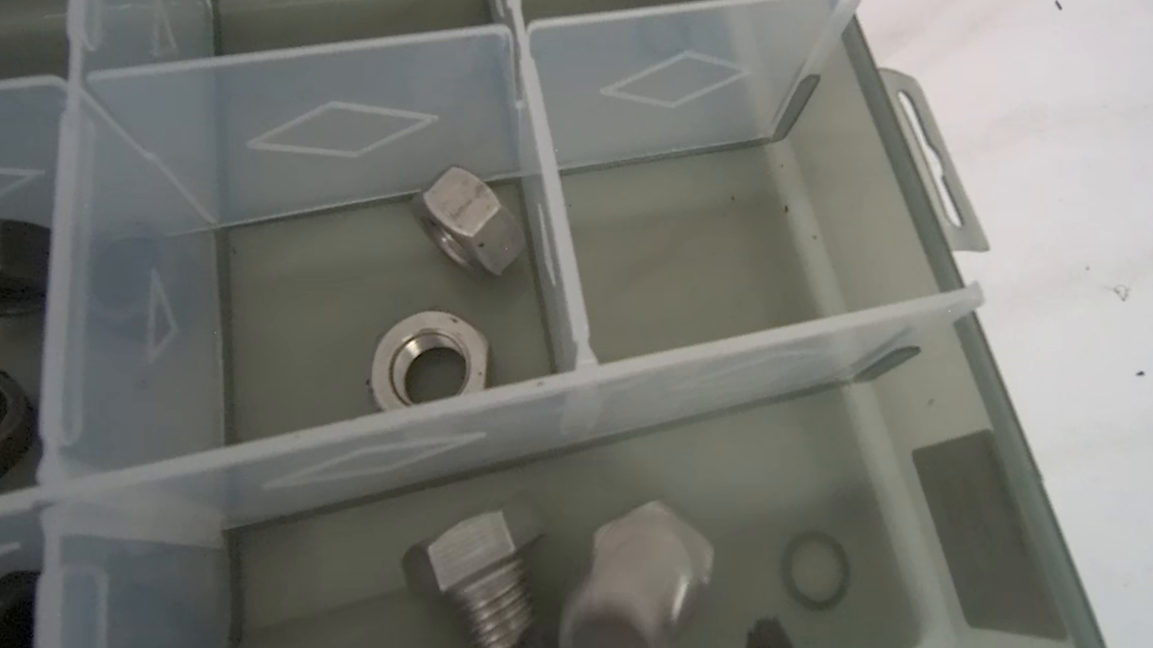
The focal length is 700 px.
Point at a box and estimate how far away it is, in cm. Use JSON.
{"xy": [1015, 545], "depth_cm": 12.8}
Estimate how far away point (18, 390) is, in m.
0.140
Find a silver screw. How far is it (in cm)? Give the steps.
Position in the image: (639, 589)
Edge pixels: (578, 586), (670, 640)
Span in pixels = √((670 − 578)² + (640 − 586)²) = 107 px
Physical span ≈ 1.7 cm
Distance from the camera = focal length × physical span ÷ span in pixels = 700 × 1.7 ÷ 107 = 11.1 cm
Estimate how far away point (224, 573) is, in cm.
14.0
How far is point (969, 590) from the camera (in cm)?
14.3
